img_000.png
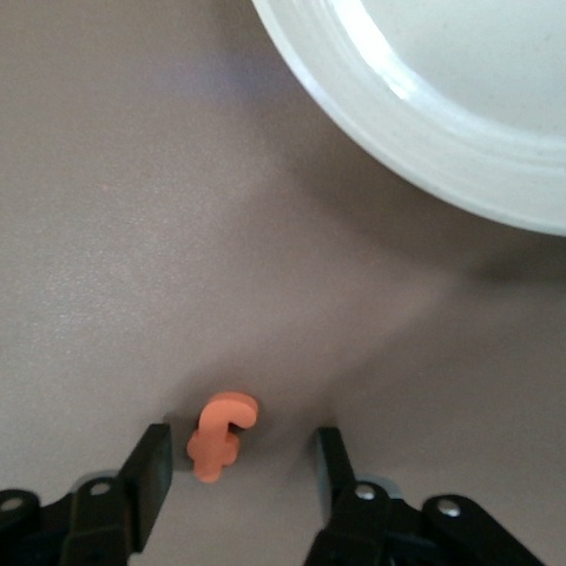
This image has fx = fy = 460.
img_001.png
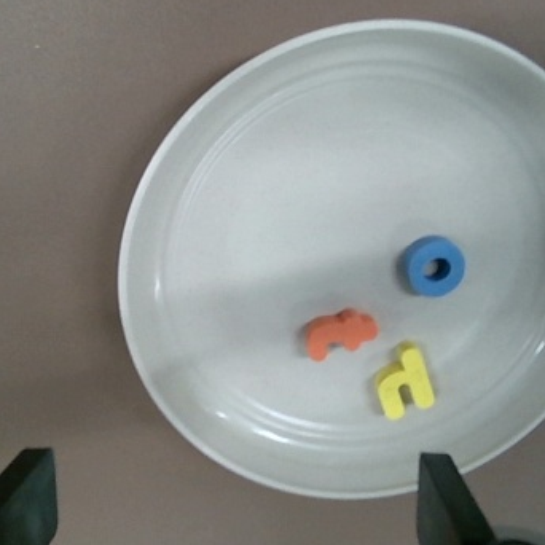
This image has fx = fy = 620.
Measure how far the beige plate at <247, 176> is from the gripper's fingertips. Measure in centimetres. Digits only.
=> 11.3
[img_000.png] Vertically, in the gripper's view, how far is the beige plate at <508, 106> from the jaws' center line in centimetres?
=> up by 11.4
